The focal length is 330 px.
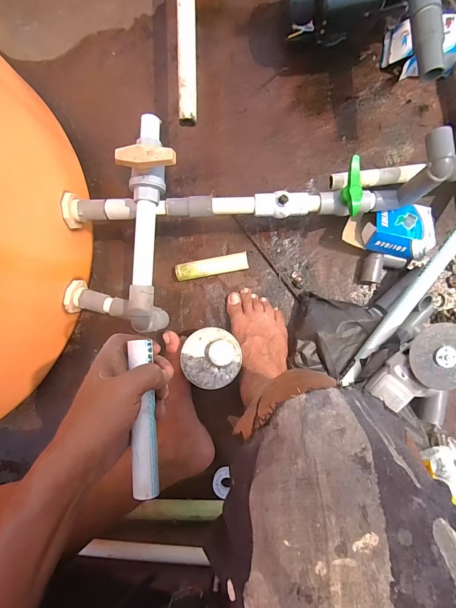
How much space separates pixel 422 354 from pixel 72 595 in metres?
0.575

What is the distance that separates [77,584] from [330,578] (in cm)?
47.7

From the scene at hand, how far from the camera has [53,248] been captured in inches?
19.38

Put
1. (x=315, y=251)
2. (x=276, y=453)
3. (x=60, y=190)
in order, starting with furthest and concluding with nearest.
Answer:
(x=315, y=251), (x=60, y=190), (x=276, y=453)

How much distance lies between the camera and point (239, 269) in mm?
612

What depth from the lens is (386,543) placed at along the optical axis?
0.387ft

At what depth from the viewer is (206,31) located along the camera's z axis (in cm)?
64.2

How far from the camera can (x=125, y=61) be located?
0.670 meters

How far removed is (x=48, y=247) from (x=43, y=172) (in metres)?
0.107

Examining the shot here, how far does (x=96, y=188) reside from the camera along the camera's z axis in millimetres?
657

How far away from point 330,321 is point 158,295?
324 millimetres

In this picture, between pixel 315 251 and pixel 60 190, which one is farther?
pixel 315 251

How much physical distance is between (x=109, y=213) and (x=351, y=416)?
1.603 ft

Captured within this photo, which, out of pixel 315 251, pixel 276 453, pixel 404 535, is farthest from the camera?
pixel 315 251

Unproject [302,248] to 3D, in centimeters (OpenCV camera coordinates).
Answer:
(14.1, -10.6, 62.5)

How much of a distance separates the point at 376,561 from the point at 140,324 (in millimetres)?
385

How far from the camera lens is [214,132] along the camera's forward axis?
0.652 meters

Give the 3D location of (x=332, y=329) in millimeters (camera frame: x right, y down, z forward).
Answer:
(178, 43, 555)

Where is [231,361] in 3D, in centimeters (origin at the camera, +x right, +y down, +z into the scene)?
(0.6, 9.3, 52.9)

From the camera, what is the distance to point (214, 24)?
64.4 centimetres

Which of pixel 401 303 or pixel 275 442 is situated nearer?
pixel 275 442

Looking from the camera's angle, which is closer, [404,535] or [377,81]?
[404,535]

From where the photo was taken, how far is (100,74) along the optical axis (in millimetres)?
674
